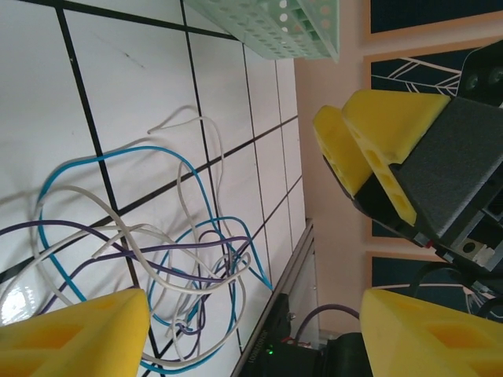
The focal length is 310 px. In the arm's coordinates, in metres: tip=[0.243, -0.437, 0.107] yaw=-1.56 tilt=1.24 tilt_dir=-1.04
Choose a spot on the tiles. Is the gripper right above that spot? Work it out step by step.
Tiles: pixel (118, 78)
Spot straight below the gripper: (43, 274)
Offset right in the image: about 0.036 m
Offset up in the image: about 0.095 m
Image right, in the arm's axes = (cos(yaw), sin(yaw)) = (cos(-1.56), sin(-1.56)) = (0.011, -1.000)
Image up, in the arm's axes = (-sin(yaw), cos(yaw)) = (1.000, 0.011)
Move = offset right * image right + offset up * image up = 0.036 * (0.011, -1.000) + 0.095 * (1.000, 0.011) = (0.095, -0.035) m
Target = tip + move = (0.243, -0.437) + (0.095, -0.035) = (0.338, -0.472) m
Length of the move = sqrt(0.095^2 + (-0.035)^2) = 0.101 m
Lined up (within 0.02 m)? 0.101 >= 0.02, so no
